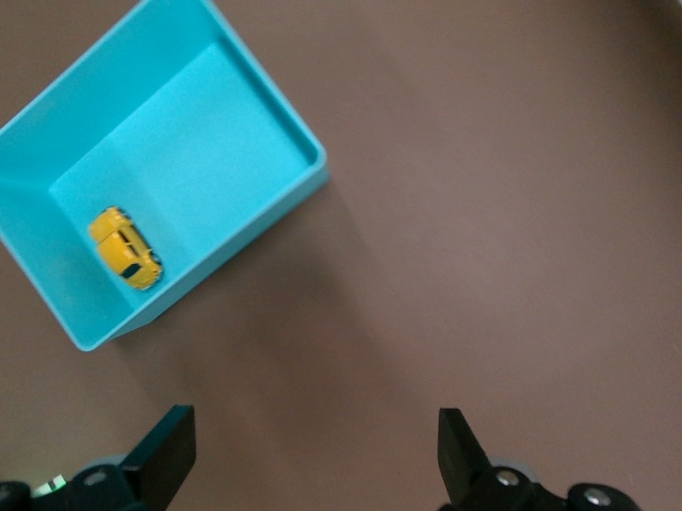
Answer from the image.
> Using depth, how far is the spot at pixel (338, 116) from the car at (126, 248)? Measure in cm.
29.3
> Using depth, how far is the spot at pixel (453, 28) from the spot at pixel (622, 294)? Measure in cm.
35.5
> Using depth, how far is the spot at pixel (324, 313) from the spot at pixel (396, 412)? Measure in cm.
14.5
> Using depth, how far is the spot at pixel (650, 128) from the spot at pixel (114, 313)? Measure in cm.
64.3
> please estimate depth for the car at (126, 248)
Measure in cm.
48.0
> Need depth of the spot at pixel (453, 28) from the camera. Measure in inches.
18.4
